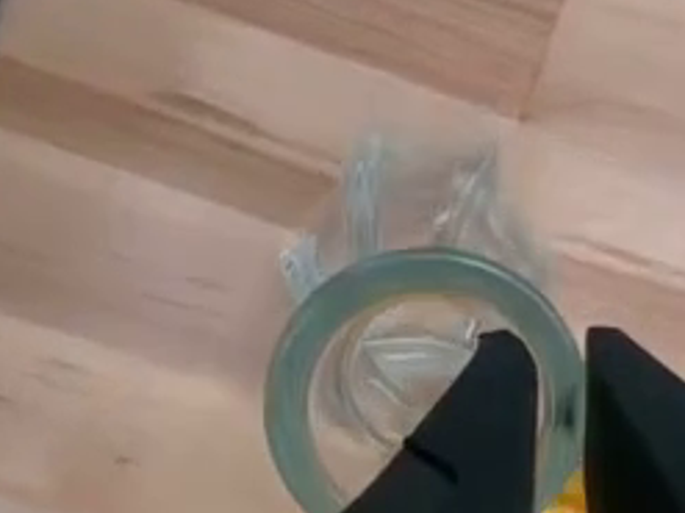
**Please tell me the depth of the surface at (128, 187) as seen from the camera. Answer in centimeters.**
23.2

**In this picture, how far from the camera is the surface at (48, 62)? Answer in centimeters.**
22.8

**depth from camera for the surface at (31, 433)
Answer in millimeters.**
243

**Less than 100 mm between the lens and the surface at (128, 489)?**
no

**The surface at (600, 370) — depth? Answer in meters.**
0.090

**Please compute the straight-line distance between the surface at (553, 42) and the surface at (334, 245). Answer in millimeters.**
75

